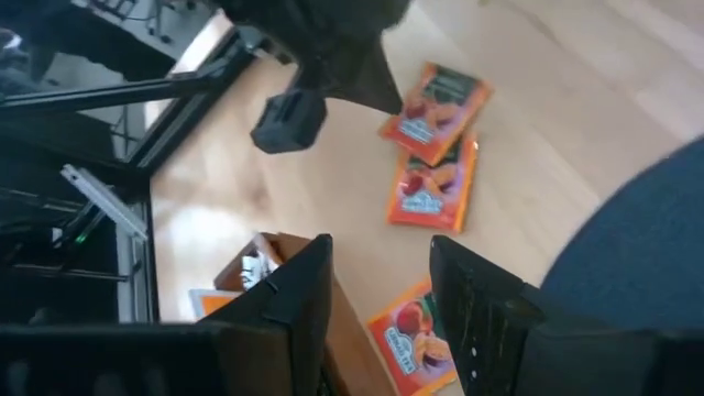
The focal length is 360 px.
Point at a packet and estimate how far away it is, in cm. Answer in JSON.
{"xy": [446, 100], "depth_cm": 28.7}
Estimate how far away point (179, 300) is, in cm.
44.3
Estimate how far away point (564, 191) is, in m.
0.219
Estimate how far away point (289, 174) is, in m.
0.380
